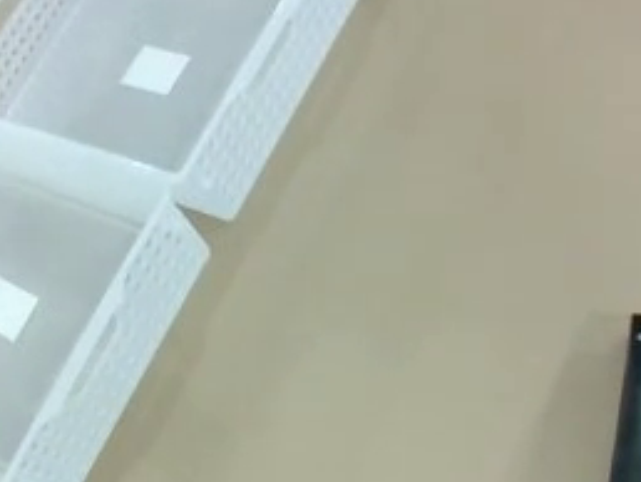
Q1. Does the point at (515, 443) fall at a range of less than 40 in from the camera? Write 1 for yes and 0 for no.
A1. 1

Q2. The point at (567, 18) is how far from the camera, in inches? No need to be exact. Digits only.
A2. 21

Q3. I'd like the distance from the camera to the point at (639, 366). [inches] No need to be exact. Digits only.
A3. 16

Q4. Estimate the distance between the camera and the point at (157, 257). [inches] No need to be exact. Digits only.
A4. 20

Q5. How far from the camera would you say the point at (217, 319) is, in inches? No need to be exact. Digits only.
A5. 21

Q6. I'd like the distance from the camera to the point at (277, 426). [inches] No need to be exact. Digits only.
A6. 19

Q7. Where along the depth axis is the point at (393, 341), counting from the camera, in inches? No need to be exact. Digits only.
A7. 19

